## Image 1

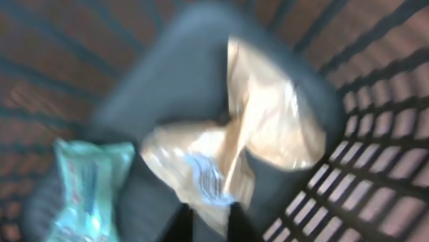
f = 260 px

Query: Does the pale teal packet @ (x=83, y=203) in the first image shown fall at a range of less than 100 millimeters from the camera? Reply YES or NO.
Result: NO
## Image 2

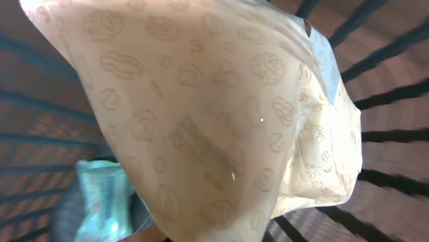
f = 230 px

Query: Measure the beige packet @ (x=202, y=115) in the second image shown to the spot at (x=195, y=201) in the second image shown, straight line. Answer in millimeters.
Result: They're about 26 millimeters apart.
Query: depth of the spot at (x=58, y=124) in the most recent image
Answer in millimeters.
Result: About 238 millimeters.
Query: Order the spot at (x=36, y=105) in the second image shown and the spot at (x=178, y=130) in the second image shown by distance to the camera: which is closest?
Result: The spot at (x=178, y=130) in the second image shown, it seems.
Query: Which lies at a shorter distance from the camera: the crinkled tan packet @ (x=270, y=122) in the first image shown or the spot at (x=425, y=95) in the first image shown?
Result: Pretty sure it's the spot at (x=425, y=95) in the first image shown.
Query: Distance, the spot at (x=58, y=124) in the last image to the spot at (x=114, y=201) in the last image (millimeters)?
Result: About 117 millimeters.
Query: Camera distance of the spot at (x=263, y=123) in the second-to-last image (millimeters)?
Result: Its depth is about 261 millimeters.
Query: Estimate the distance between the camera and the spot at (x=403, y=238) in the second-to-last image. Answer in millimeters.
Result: Maybe 140 millimeters.
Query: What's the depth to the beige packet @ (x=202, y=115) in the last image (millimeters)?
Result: It's roughly 70 millimeters from the lens.
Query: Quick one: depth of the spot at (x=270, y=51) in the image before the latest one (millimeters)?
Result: Somewhere near 305 millimeters.
